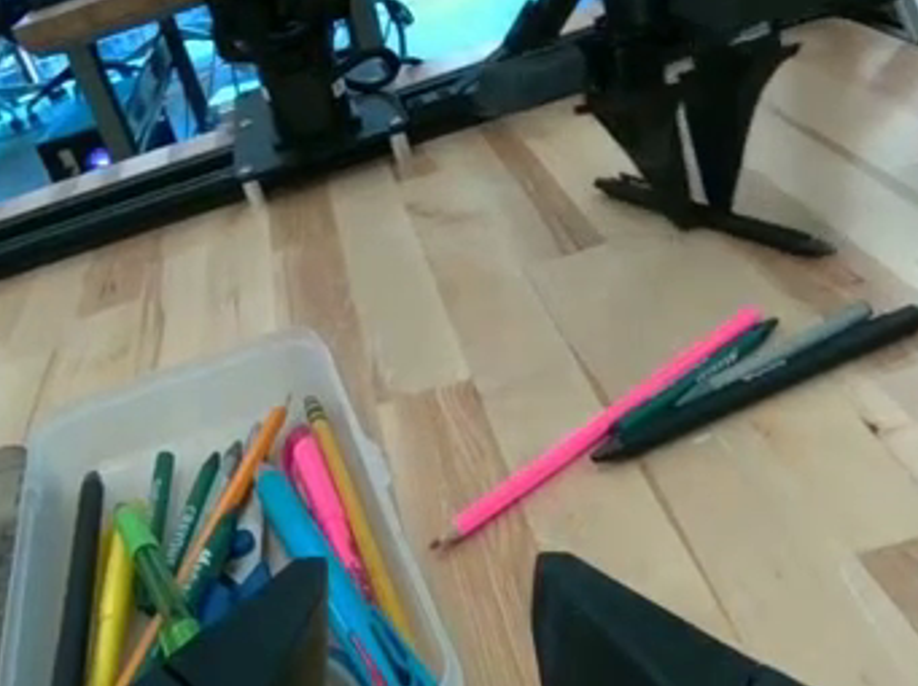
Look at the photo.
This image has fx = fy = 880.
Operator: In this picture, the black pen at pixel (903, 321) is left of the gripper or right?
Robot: Right
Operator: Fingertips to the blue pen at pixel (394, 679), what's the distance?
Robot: 15.1 cm
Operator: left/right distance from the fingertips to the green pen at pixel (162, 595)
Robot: Left: 7.7 cm
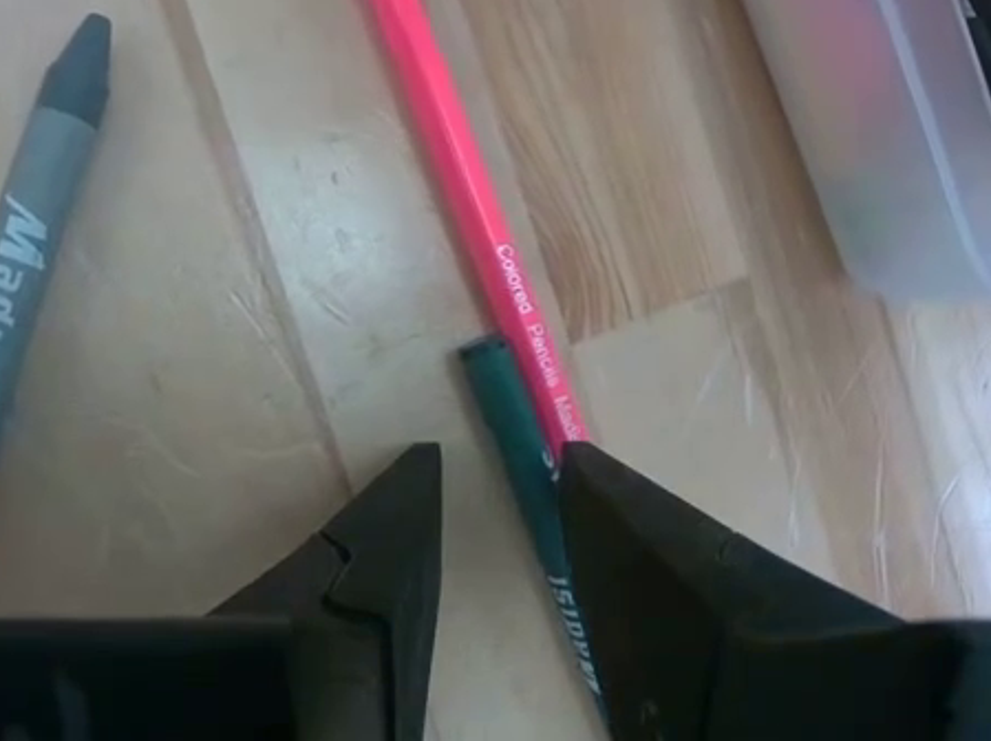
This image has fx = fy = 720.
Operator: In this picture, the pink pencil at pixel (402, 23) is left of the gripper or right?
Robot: Left
